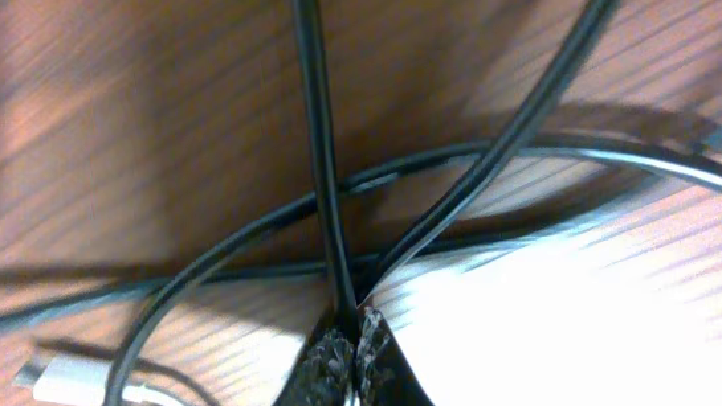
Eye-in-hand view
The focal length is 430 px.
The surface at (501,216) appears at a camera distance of 9 cm.
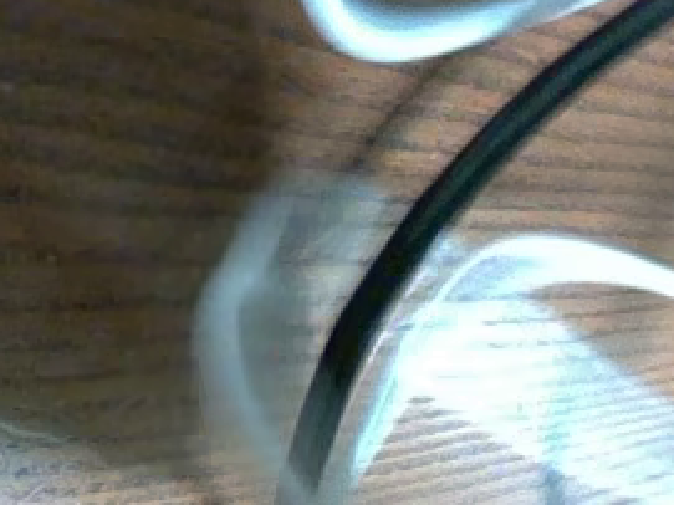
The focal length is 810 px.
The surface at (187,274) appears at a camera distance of 8 cm.
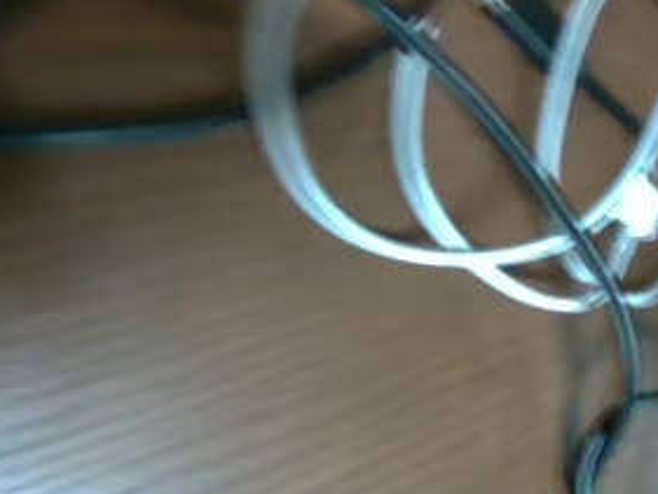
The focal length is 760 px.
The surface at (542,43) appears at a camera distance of 19 cm.
